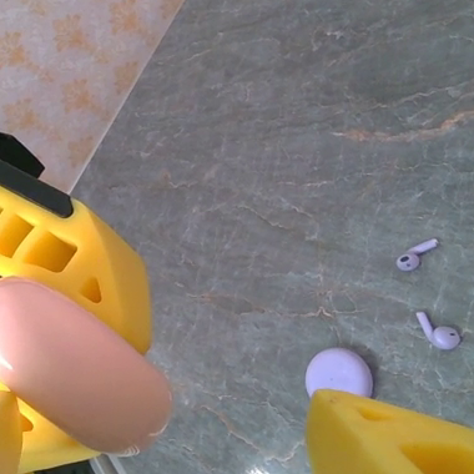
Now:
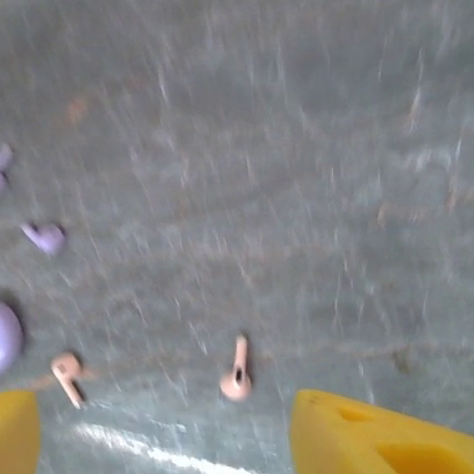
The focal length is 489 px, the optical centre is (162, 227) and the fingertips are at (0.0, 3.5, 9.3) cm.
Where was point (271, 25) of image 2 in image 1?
out of view
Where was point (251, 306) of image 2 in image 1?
out of view
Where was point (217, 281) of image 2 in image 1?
out of view
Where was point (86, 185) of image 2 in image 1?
out of view
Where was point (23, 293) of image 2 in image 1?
[385, 363]
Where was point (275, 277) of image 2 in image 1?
out of view
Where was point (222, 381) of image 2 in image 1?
out of view
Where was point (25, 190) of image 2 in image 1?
[434, 281]
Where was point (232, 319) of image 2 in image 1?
out of view
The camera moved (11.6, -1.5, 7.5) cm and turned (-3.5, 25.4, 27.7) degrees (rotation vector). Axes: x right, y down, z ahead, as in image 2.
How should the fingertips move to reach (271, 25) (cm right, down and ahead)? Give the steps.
Match in image 1: out of view, so can't triangulate
Depth ≈ 26.6 cm
Right of the camera = (x − centre x) × depth / focal length = (271 − 162) × 26.6 / 489 = 5.9 cm
Down from the camera = (y − centre y) × depth / focal length = (25 − 227) × 26.6 / 489 = -11.0 cm
Offset = (right, down, depth) − fingertips = (5.9, -11.0, 26.6) − (0.0, 3.5, 9.3) = (5.9, -14.5, 17.3) cm
Between the fingers? no
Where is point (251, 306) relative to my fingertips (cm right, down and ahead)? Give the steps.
Match in image 1: out of view, so can't triangulate
Depth ≈ 26.8 cm
Right of the camera = (x − centre x) × depth / focal length = (251 − 162) × 26.8 / 489 = 4.9 cm
Down from the camera = (y − centre y) × depth / focal length = (306 − 227) × 26.8 / 489 = 4.3 cm
Offset = (right, down, depth) − fingertips = (4.9, 4.3, 26.8) − (0.0, 3.5, 9.3) = (4.9, 0.8, 17.5) cm
Between the fingers? no
